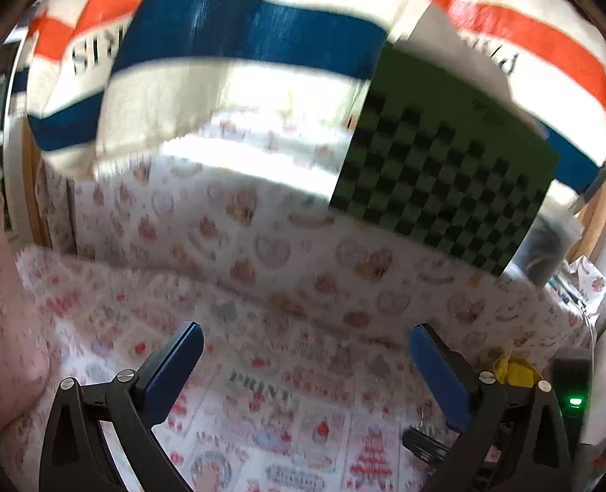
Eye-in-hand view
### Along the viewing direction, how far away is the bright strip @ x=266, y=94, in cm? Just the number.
17

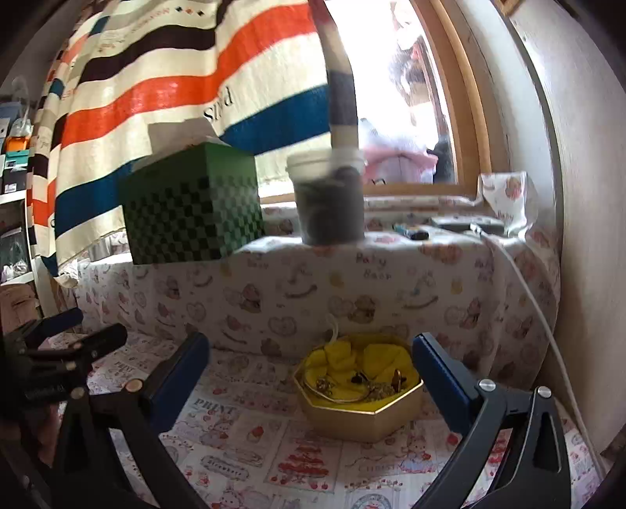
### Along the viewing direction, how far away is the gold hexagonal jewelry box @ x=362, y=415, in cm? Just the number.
15

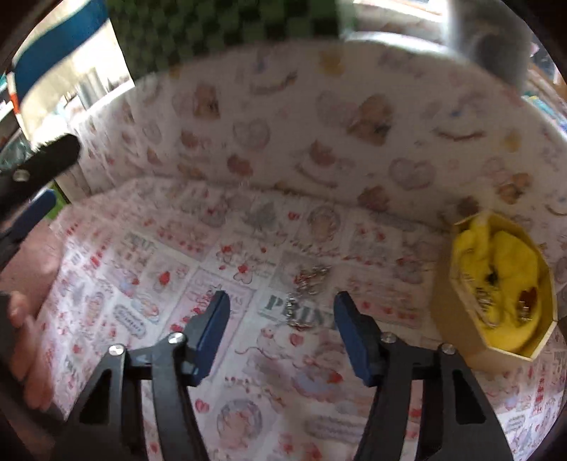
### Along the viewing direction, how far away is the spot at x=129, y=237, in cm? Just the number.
20

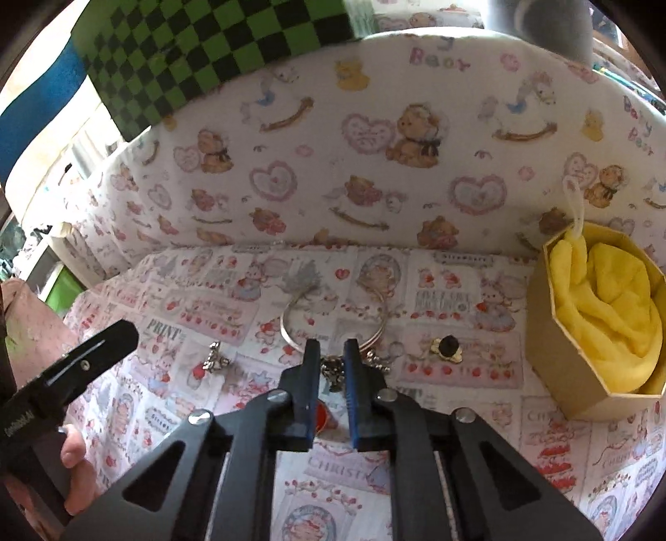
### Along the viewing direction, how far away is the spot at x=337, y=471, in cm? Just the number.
10

